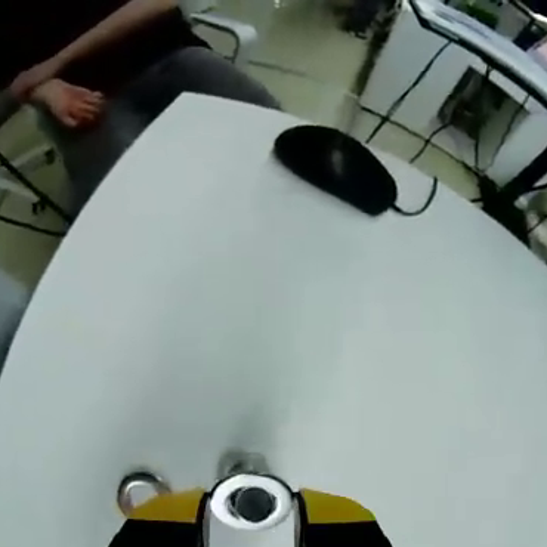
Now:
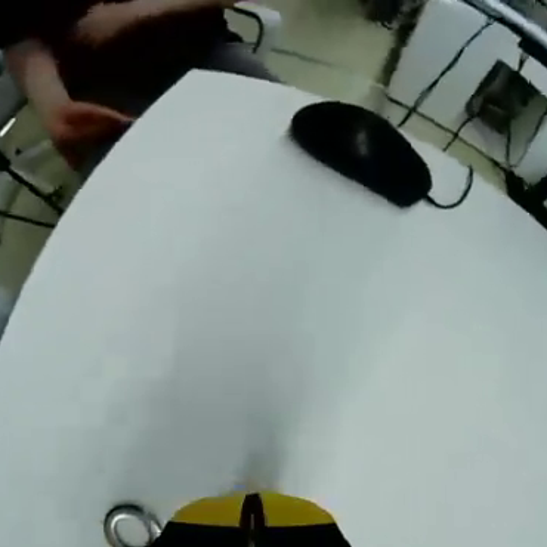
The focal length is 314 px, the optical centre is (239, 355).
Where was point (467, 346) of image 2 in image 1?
[430, 334]
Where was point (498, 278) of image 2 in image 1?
[459, 275]
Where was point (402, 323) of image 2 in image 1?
[371, 314]
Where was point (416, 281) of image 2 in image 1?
[382, 280]
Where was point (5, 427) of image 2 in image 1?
[18, 415]
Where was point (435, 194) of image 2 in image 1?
[401, 203]
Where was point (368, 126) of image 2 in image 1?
[342, 146]
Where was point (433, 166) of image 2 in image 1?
[399, 178]
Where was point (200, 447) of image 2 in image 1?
[201, 422]
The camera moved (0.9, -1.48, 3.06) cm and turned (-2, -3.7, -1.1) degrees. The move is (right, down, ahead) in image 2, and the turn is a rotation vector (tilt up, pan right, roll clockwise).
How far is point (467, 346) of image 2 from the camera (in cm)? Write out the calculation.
Match in image 1: (430, 334)
Lens distortion: too large to triangulate
Depth by eye: about 17.0 cm
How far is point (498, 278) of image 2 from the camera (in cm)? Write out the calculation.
Match in image 1: (459, 275)
Lens distortion: too large to triangulate
Depth by eye: about 17.9 cm
